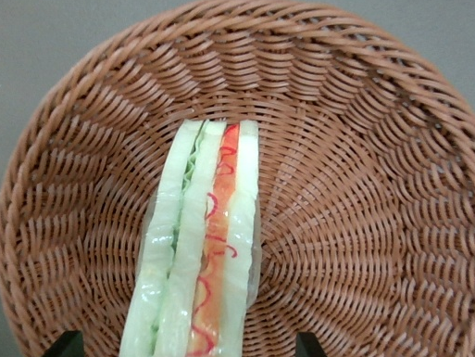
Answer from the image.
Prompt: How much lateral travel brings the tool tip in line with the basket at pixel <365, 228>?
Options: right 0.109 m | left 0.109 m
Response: right 0.109 m

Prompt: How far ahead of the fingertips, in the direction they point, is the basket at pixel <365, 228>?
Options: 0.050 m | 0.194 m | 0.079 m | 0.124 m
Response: 0.079 m

